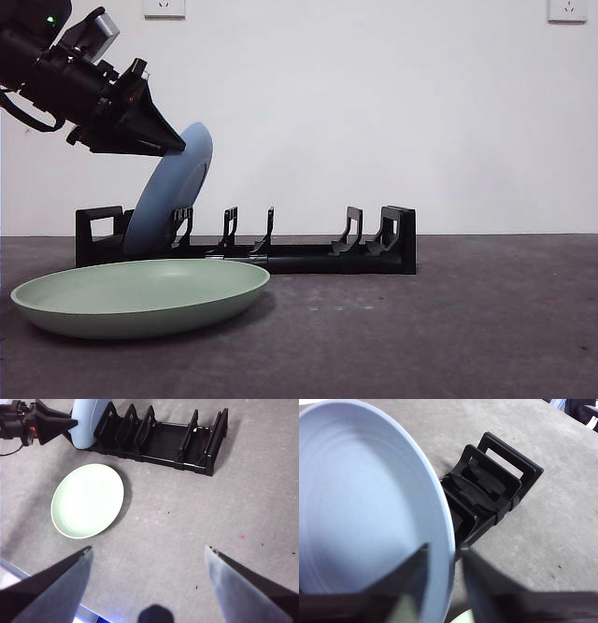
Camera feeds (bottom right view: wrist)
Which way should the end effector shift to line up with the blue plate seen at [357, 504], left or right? Left for the blue plate seen at [357, 504].
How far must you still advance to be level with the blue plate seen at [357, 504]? Around 6.2 cm forward.
